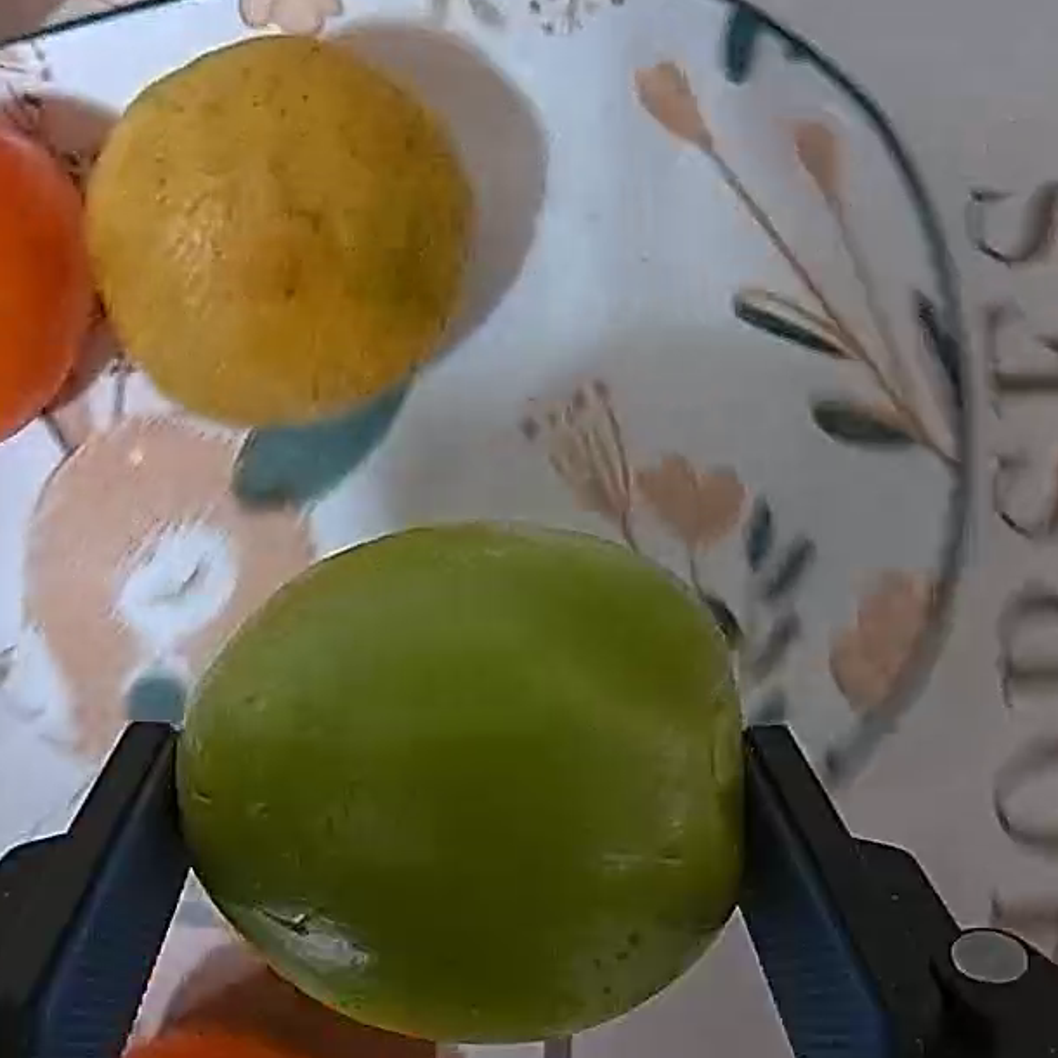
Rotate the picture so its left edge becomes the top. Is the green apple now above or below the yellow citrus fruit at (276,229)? below
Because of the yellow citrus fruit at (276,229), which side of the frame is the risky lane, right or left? left
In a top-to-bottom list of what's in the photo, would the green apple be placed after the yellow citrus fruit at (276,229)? yes
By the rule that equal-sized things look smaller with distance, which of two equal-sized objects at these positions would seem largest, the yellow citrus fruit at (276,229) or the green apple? the green apple
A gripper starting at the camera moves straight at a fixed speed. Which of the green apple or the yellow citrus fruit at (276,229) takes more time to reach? the yellow citrus fruit
